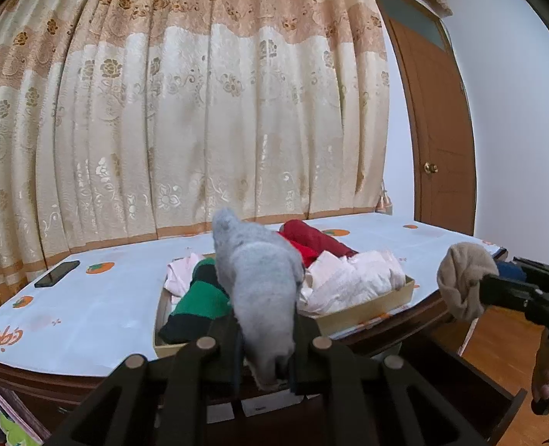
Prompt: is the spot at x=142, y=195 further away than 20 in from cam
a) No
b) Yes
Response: b)

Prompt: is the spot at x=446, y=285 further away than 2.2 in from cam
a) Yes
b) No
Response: a)

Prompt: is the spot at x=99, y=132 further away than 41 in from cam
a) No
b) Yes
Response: a)

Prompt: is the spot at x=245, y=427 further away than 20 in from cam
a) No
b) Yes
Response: a)

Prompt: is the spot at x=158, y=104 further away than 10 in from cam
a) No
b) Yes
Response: b)

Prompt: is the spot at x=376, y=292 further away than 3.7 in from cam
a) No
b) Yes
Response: b)

